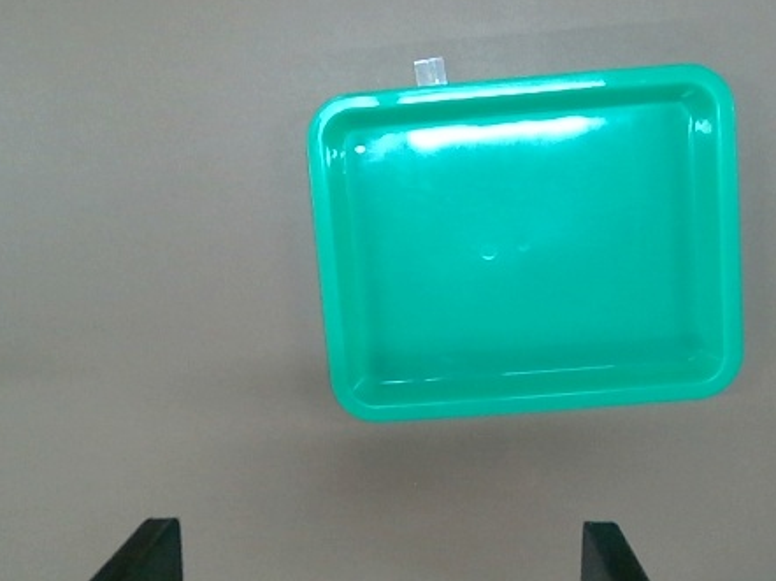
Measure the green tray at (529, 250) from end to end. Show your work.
Real size ~ 33.2 cm
Edges: (321, 261), (737, 227)
Size in the image = sqrt((737 - 321)**2 + (261 - 227)**2) = 417 px
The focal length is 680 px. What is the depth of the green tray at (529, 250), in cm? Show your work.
Distance = focal length * real size / size in the image = 680 * 33.2 / 417 = 54.1 cm
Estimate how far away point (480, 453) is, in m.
0.595
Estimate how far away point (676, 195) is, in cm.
55.7
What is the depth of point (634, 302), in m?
0.570
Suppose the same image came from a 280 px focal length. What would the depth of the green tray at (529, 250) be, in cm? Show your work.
Distance = focal length * real size / size in the image = 280 * 33.2 / 417 = 22.3 cm
